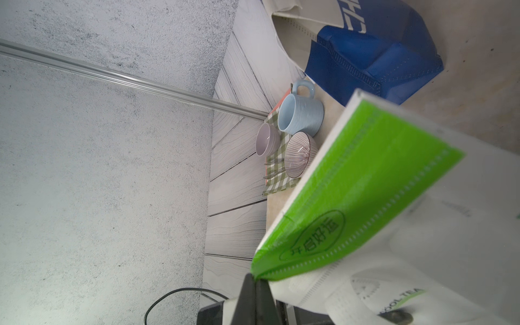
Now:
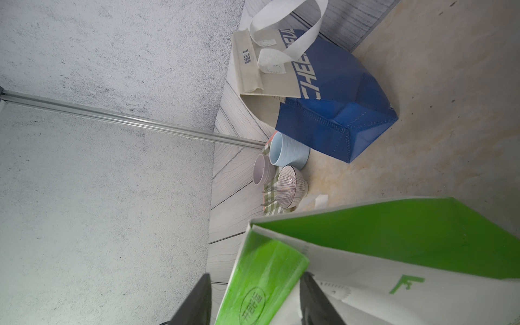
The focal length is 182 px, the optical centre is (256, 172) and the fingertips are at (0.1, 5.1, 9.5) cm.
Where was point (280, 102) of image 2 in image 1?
[311, 39]
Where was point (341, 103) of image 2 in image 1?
[385, 44]
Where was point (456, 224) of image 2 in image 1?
out of view
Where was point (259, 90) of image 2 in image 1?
[296, 9]
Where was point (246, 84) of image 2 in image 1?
[280, 3]
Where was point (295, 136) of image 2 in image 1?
[324, 84]
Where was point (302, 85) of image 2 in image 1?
[345, 13]
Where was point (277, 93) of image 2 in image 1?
[316, 17]
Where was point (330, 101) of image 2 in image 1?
[374, 38]
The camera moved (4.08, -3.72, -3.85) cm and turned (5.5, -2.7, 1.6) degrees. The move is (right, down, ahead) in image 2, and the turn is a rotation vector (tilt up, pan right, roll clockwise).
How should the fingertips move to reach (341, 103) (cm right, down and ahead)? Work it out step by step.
In image 1: (385, 44)
Lens distortion: small
Without the rotation = (385, 44) rotated by (-5.5, 2.7, -1.6) degrees = (386, 61)
Disparity in x = 386 − 341 = 45 px
Pixels from centre = 386 − 256 = 130 px
Depth = (focal length × move right − pixels from centre × move ahead) / disparity = (182 × 4.08 − 130 × (-3.85)) / 45 = (742.56 − (-500.5)) / 45 = 1243.06 / 45 = 27.6 cm
Right of the camera ≈ 12.9 cm
Down from the camera ≈ -9.7 cm
Offset = (right, down, depth) − fingertips = (12.9, -9.7, 27.6) − (0.1, 5.1, 9.5) = (12.8, -14.8, 18.1) cm
Would the fingertips close on that exact spot? no
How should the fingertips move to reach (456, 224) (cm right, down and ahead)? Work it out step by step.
In image 1: out of view, so can't triangulate
Depth ≈ 17.6 cm
Right of the camera ≈ 19.4 cm
Down from the camera ≈ 4.6 cm
Offset = (right, down, depth) − fingertips = (19.4, 4.6, 17.6) − (0.1, 5.1, 9.5) = (19.3, -0.5, 8.1) cm
Would the fingertips close on that exact spot? no
